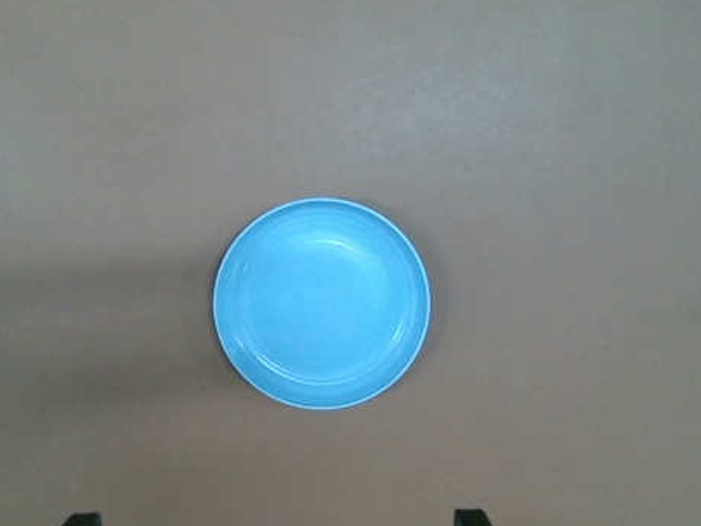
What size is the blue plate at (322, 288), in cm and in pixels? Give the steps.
Physical size ≈ 19.6 cm
Opposite edges: (214, 303), (429, 303)
Size in pixels = 429 - 214 = 215 px
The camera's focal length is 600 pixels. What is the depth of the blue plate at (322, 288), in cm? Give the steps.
Distance = focal length × physical size / size in pixels = 600 × 19.6 / 215 = 54.7 cm
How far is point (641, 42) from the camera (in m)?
0.508
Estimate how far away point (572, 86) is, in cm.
51.7
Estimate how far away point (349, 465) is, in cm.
59.9
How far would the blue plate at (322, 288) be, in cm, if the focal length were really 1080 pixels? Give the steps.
Distance = focal length × physical size / size in pixels = 1080 × 19.6 / 215 = 98.5 cm
